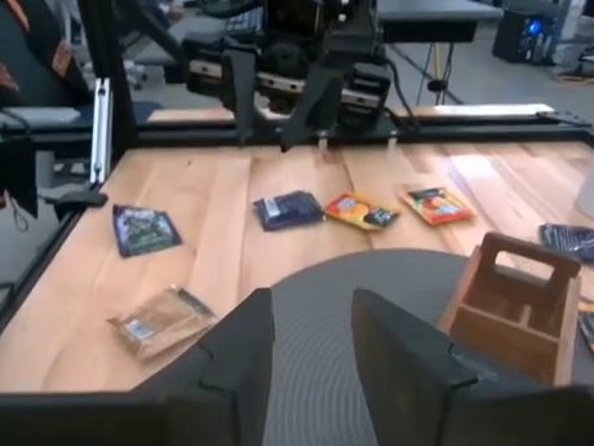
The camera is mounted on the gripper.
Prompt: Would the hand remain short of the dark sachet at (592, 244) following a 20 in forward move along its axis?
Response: Nope

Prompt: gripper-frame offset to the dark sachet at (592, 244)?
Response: Right: 0.306 m, down: 0.100 m, forward: 0.294 m

